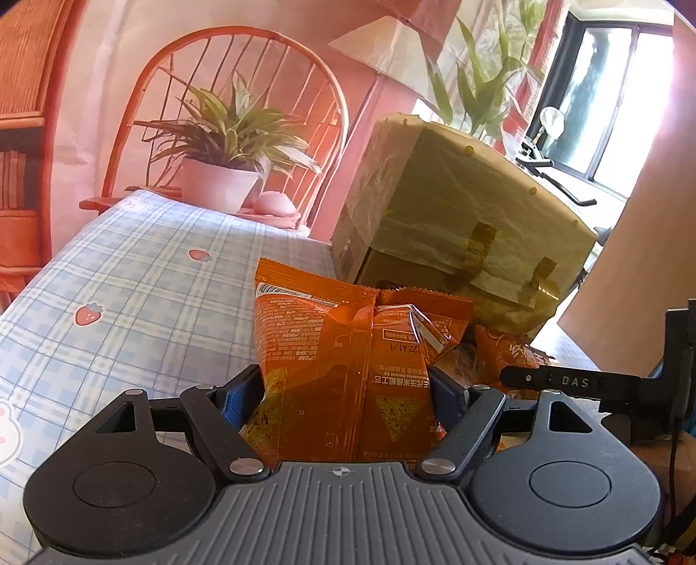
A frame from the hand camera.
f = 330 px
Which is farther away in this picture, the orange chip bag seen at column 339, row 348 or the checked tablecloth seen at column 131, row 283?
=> It's the checked tablecloth.
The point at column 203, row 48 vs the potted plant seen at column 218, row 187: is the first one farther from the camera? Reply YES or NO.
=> NO
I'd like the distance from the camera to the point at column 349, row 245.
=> Estimated at 38.5 cm.
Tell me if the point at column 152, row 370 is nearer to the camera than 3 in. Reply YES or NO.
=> NO
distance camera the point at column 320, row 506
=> Somewhere near 4.9 cm.
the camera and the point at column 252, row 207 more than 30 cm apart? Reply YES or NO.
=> YES
